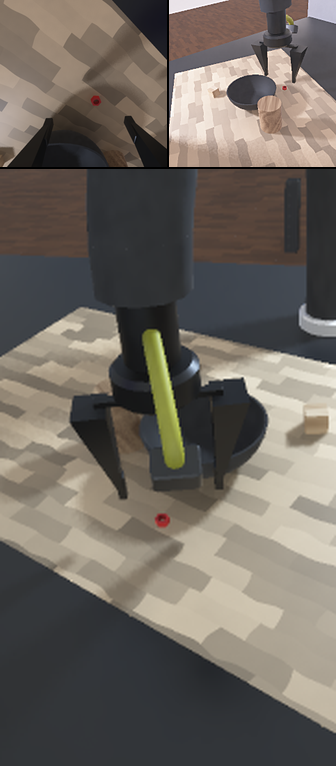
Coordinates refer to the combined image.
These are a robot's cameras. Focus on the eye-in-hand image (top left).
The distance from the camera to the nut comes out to 16.1 centimeters.
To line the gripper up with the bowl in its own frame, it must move 11.0 centimeters down.
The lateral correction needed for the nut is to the right.
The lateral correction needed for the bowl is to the left.
